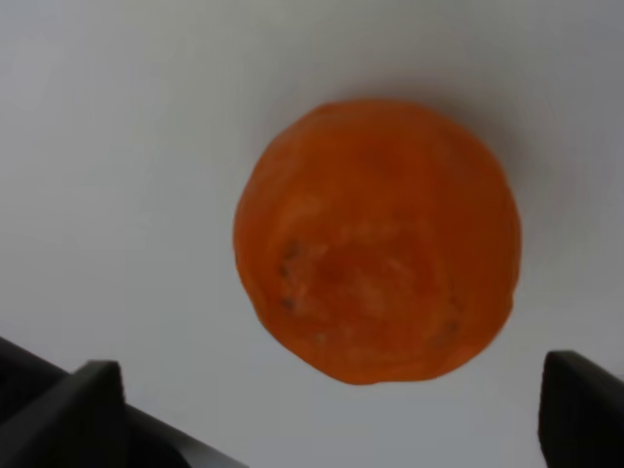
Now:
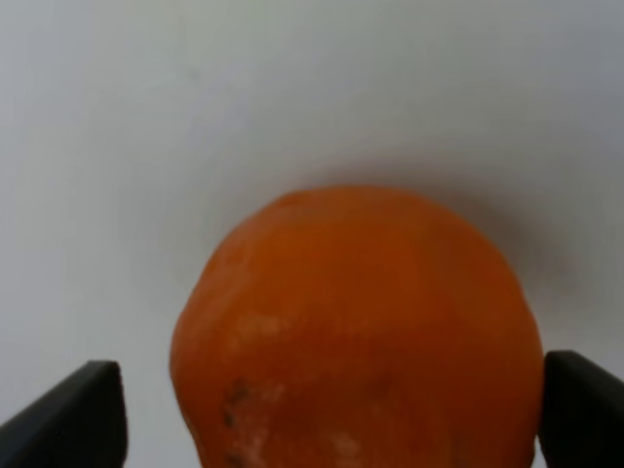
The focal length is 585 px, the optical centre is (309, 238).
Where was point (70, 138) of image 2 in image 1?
[118, 62]
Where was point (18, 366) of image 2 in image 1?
[79, 257]
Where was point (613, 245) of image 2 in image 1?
[567, 141]
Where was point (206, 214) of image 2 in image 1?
[232, 124]
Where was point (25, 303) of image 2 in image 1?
[85, 204]
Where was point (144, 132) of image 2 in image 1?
[180, 54]
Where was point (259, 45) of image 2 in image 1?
out of view
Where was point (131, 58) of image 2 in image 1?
out of view
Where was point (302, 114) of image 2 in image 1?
[310, 36]
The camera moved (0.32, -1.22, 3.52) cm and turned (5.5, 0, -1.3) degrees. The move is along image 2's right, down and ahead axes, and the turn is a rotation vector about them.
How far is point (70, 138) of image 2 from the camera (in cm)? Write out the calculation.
Same point in image 1: (118, 62)
Lens distortion: small
With the camera's turn undone = (118, 62) rotated by (-5.5, 0, 1.3) degrees = (126, 118)
Disparity in x = 126 - 70 = 56 px
Pixels from centre = 126 - 309 = -183 px
Depth = (focal length * move right - pixels from centre * move ahead) / disparity = (585 * 0.32 - (-183) * 3.52) / 56 = (187.2 - (-644.16)) / 56 = 831.36 / 56 = 14.8 cm
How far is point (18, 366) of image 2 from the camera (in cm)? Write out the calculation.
Same point in image 1: (79, 257)
Lens distortion: small
With the camera's turn undone = (79, 257) rotated by (-5.5, 0, 1.3) degrees = (76, 308)
Disparity in x = 76 - 18 = 58 px
Pixels from centre = 76 - 309 = -233 px
Depth = (focal length * move right - pixels from centre * move ahead) / disparity = (585 * 0.32 - (-233) * 3.52) / 58 = (187.2 - (-820.16)) / 58 = 1007.36 / 58 = 17.4 cm
